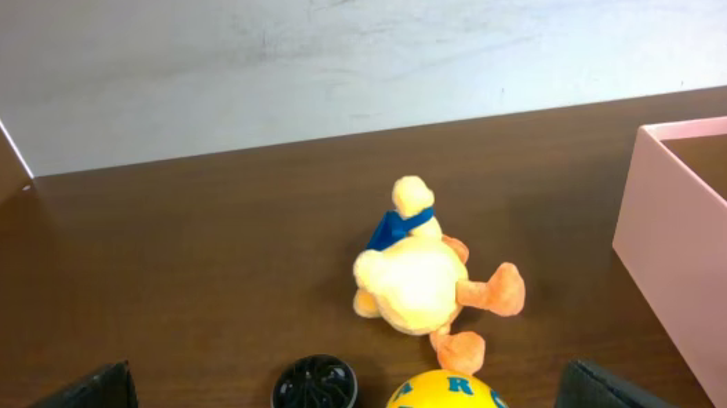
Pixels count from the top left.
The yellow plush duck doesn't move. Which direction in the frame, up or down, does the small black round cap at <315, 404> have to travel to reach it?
up
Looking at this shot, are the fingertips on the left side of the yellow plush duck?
yes
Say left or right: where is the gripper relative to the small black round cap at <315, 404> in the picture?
right
